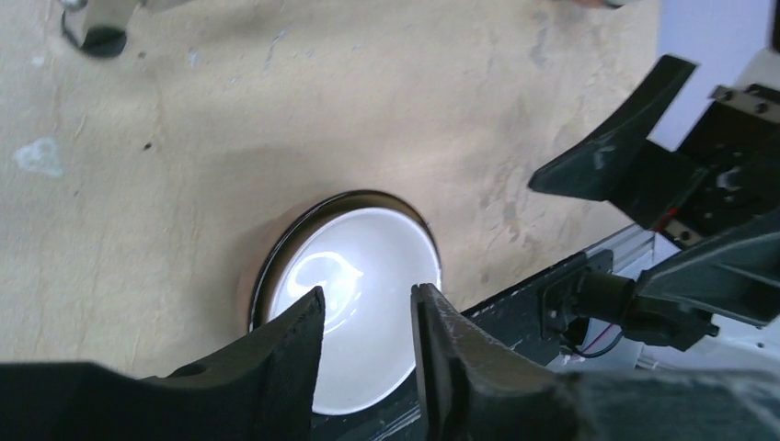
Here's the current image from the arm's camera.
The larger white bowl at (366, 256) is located 10.7 centimeters from the end effector's fingertips.
